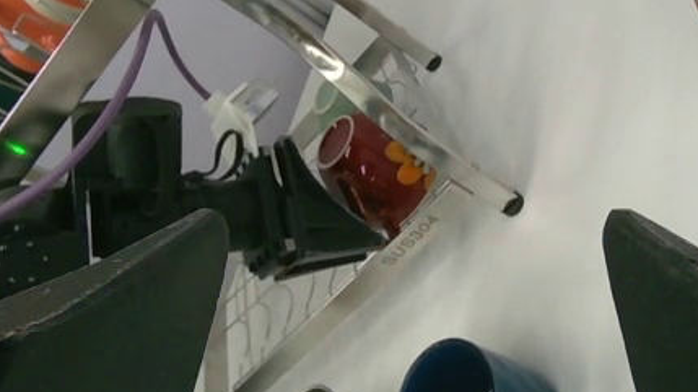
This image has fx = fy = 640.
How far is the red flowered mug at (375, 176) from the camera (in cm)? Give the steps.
Actual span ≈ 10.7 cm
Endpoints: (325, 135), (415, 208)
Span in the image = √((415 − 325)² + (208 − 135)²) = 116 px
Depth = focal length × actual span / span in the image = 640 × 10.7 / 116 = 59.0 cm
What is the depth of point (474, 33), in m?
0.750
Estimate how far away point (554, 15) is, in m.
0.659
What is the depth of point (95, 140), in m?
0.404
